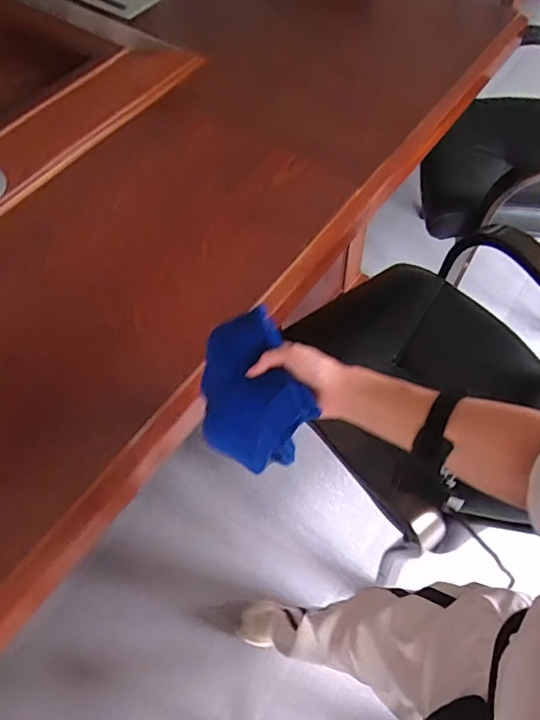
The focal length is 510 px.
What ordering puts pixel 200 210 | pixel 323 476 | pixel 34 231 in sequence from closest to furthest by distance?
1. pixel 200 210
2. pixel 34 231
3. pixel 323 476

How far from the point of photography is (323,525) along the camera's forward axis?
4.487 feet

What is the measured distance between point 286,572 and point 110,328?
78.2 cm

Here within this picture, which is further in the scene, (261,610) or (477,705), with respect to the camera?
(261,610)

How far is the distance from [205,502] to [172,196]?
83.8 cm

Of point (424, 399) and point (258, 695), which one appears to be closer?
point (424, 399)

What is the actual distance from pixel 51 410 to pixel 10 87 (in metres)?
0.78

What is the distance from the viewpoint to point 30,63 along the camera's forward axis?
1266 millimetres

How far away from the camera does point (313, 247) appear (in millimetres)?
898

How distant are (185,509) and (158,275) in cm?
69.4

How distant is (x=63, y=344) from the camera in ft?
3.42

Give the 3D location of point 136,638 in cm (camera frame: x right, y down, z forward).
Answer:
(-33.4, 69.9, 121.0)

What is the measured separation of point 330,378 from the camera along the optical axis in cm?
52.1

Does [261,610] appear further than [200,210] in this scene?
Yes

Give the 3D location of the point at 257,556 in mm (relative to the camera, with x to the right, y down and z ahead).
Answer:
(-35, 538, 1328)

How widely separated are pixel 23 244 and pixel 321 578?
1031 millimetres

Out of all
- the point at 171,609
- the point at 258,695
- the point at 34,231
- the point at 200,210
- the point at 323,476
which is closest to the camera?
the point at 200,210

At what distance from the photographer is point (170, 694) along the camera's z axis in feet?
3.77

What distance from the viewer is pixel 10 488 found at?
1.02 metres

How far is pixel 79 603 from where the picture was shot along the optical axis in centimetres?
123.9

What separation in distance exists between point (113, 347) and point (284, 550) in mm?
704

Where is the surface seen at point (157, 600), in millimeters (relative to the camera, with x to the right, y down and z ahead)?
(-293, 632, 1273)

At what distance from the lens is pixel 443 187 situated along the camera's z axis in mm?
1577
